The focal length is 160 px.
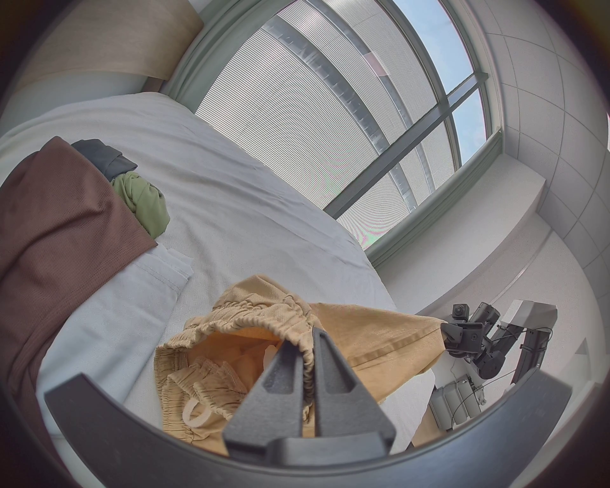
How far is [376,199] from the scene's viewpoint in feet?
5.010

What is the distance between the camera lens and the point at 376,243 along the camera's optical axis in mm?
1822

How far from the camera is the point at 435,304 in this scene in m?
1.558

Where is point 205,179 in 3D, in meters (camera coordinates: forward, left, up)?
(0.397, 0.277, 0.180)

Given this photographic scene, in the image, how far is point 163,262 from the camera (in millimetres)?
177

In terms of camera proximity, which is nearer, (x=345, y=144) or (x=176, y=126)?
(x=176, y=126)

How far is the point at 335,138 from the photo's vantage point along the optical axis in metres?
1.147

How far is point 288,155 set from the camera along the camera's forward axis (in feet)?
3.771

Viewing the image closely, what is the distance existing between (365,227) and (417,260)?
0.797 metres

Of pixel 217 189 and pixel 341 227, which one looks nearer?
pixel 217 189

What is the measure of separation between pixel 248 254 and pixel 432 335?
1.211ft

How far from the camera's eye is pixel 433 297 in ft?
4.948

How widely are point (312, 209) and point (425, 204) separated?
4.545 ft

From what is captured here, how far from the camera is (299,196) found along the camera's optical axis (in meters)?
1.103

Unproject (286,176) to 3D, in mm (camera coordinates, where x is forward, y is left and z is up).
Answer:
(1257, 152, 545)

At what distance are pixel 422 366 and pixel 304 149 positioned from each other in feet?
4.381

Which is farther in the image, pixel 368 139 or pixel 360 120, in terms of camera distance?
pixel 368 139

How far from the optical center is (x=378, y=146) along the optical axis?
1.274m

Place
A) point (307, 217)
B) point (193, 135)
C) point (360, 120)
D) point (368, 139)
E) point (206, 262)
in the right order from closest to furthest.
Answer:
point (206, 262), point (193, 135), point (307, 217), point (360, 120), point (368, 139)

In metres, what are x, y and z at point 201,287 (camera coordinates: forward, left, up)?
(0.226, 0.161, -0.067)

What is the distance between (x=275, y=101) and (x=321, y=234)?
0.923m

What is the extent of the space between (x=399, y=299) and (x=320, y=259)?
166.5 cm

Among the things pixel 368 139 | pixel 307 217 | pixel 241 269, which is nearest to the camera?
pixel 241 269
